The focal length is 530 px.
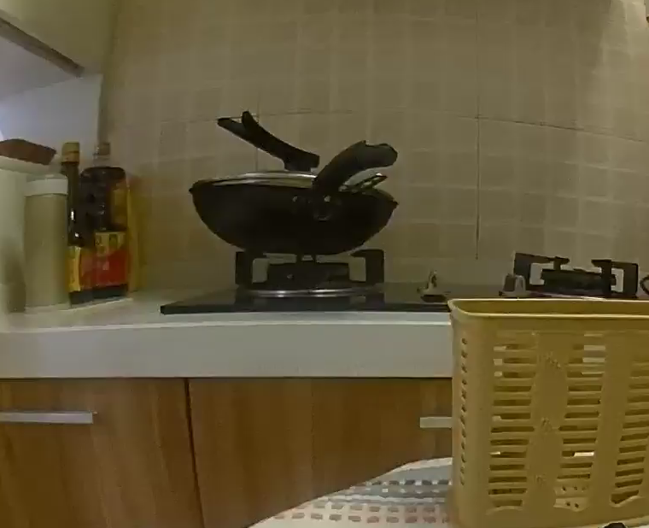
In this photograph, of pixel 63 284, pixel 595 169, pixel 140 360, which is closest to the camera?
pixel 140 360

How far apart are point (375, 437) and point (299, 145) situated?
72.9 cm

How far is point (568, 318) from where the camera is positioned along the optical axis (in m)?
0.27

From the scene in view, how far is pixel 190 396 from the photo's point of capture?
0.50m

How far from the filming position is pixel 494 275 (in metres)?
1.05

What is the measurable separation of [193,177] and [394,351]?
0.76 m

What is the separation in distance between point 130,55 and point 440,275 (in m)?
0.86

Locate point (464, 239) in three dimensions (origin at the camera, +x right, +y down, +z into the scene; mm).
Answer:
(283, -56, 1056)

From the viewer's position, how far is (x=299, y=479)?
1.624 ft

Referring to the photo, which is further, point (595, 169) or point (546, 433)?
point (595, 169)

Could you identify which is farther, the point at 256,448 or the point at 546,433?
the point at 256,448

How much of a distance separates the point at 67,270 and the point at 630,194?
111.4 cm

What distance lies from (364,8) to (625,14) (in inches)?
24.21

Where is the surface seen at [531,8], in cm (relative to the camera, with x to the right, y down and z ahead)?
(43.8, -60.8, 103.5)

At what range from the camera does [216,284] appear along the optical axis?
3.572ft

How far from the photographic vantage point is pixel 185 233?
1094 millimetres

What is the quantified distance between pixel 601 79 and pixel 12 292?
1.24 meters

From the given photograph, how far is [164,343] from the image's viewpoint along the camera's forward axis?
485 mm

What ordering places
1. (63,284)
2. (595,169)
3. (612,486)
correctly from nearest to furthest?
(612,486)
(63,284)
(595,169)

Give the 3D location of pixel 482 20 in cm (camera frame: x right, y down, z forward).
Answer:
(32.3, -55.9, 104.4)

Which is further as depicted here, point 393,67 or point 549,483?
point 393,67

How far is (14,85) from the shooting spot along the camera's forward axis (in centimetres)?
102.5

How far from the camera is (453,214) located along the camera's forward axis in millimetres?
1057
